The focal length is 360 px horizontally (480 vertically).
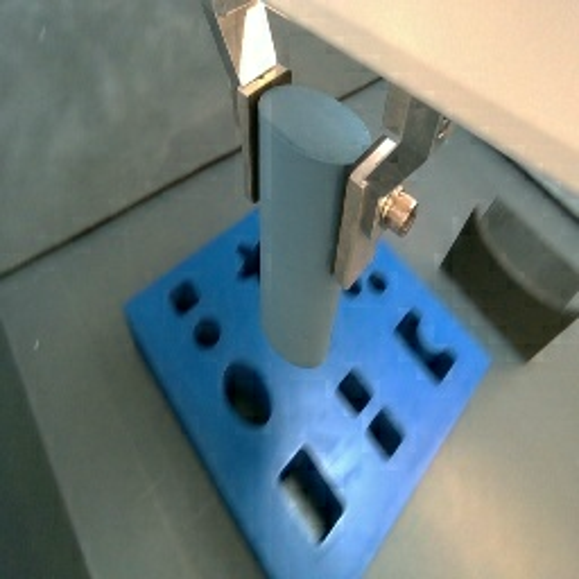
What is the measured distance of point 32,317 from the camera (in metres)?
0.325

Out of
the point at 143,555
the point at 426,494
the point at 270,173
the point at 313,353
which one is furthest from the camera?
the point at 426,494

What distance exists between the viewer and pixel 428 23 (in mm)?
64

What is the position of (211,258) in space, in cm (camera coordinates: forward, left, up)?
(32.2, 6.5, 2.2)

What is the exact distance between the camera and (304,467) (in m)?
0.271

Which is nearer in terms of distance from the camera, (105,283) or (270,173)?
(270,173)

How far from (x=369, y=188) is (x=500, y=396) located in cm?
33.5

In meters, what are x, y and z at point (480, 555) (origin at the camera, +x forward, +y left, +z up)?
(0.288, -0.163, -0.163)

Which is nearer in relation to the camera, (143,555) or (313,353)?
(313,353)

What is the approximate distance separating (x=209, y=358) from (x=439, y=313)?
0.211m

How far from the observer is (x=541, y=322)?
0.350 metres

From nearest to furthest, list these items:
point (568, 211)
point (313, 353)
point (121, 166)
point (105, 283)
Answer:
point (313, 353)
point (105, 283)
point (121, 166)
point (568, 211)

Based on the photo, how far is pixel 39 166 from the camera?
1.125 ft

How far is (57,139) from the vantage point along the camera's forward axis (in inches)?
13.70

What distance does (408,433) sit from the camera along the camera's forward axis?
27.3 centimetres

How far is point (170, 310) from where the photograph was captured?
29.2 centimetres

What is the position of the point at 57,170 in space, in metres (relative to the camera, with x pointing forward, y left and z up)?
(0.351, 0.225, 0.091)

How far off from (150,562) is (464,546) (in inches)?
9.81

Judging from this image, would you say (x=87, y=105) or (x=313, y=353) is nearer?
(x=313, y=353)

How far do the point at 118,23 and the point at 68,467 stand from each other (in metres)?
0.324

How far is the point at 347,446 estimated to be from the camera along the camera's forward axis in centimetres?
26.2

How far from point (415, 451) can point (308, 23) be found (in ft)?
0.817

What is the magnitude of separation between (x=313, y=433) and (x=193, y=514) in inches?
4.13
